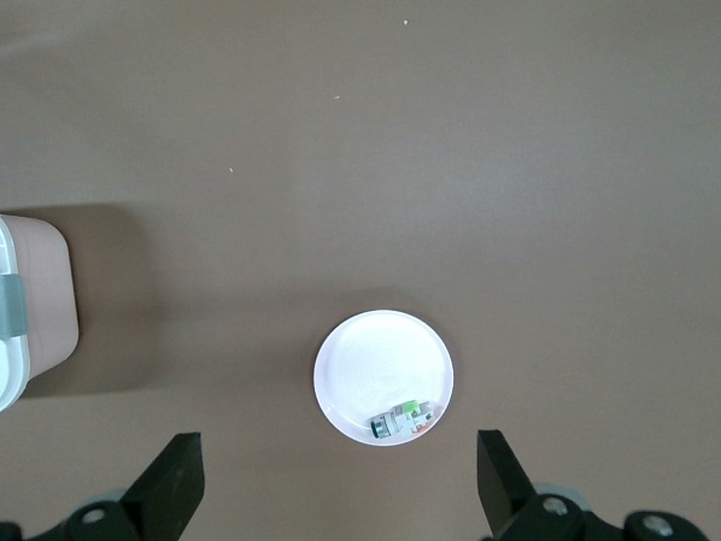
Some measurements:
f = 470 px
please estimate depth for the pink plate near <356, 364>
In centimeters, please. 62.5 cm.
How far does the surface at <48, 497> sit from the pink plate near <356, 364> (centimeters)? I'd say 47.7 cm.
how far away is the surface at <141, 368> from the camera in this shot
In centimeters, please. 64.1 cm or so.
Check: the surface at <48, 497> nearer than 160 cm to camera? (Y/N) Y.
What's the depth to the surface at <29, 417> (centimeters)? I'd estimate 65.3 cm.
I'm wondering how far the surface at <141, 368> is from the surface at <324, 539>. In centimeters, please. About 35.0 cm.
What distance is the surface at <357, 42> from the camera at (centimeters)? I'd say 59.4 cm.
